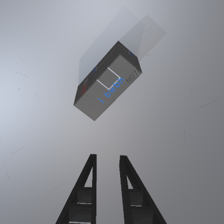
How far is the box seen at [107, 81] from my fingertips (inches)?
The fingertips are 5.3 inches from the box seen at [107, 81].
